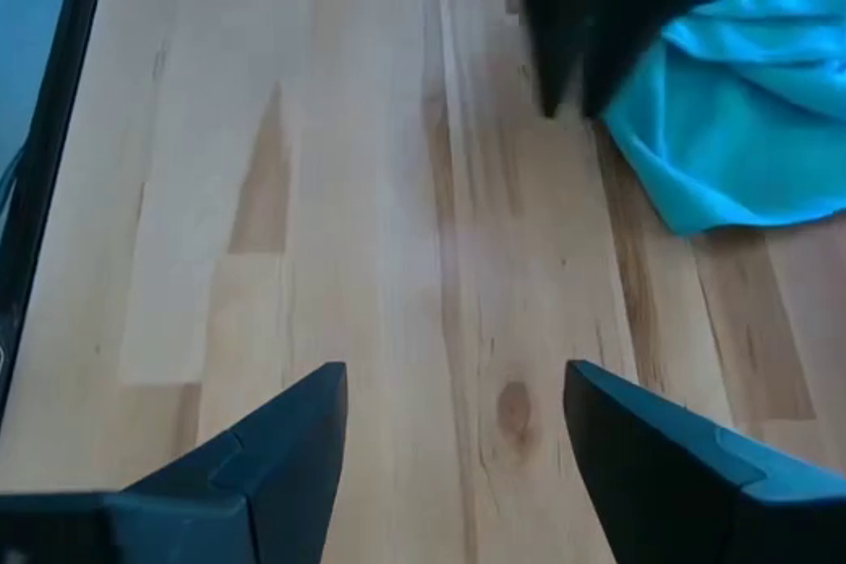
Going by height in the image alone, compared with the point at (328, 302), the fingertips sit lower.
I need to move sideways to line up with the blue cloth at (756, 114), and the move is 20.6 cm right.
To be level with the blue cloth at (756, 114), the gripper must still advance 24.9 cm.
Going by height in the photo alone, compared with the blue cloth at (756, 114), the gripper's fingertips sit lower.
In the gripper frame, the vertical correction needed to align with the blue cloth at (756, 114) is 4.6 cm up.
